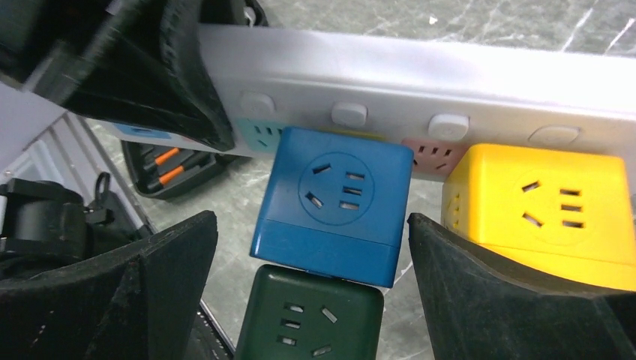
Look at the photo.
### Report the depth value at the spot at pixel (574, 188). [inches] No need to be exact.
5in, roughly.

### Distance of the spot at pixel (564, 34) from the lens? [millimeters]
Maybe 364mm.

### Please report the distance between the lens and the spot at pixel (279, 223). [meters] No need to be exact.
The spot at pixel (279, 223) sits about 0.13m away.

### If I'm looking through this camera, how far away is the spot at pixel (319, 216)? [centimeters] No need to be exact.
Maybe 13cm.

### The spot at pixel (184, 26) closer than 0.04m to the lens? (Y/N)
N

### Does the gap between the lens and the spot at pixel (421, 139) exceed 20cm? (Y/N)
N

